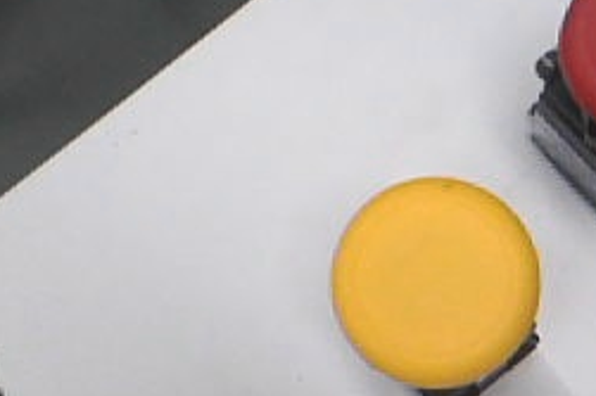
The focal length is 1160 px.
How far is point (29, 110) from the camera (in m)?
0.971
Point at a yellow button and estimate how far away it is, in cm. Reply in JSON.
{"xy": [438, 264], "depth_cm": 23.0}
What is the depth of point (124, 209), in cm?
30.9
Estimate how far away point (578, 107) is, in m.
0.269
